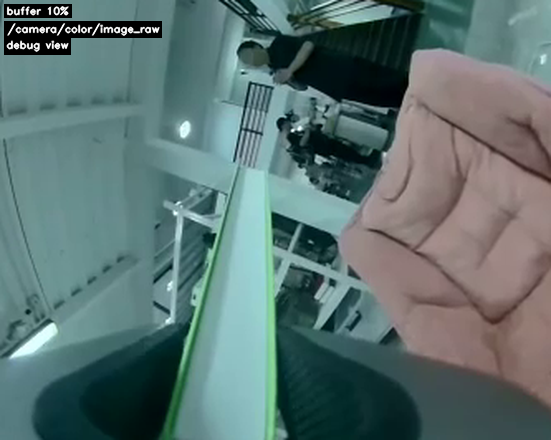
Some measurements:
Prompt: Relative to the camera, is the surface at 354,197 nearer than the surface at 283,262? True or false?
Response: False.

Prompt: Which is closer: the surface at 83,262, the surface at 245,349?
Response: The surface at 245,349.

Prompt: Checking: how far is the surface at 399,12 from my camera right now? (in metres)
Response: Approximately 2.58 m.

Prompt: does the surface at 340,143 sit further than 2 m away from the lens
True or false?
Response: True.

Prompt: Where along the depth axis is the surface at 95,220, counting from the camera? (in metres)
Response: Approximately 1.99 m.

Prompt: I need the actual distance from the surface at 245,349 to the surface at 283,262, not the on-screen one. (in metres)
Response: Approximately 1.53 m.

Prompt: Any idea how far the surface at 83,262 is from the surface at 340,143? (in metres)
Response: Approximately 3.51 m.

